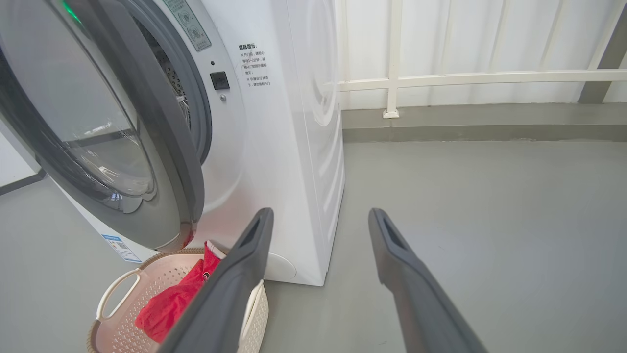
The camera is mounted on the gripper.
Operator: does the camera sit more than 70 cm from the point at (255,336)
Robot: No.
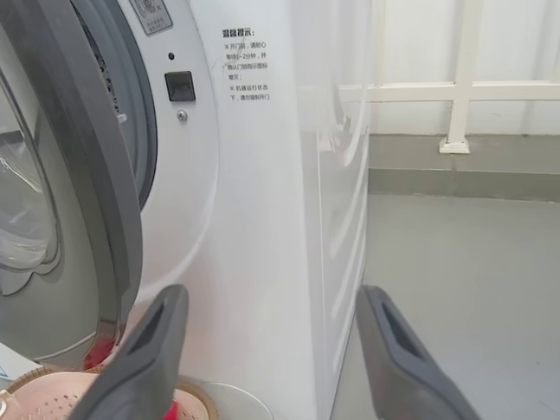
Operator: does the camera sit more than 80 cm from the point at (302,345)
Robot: No.
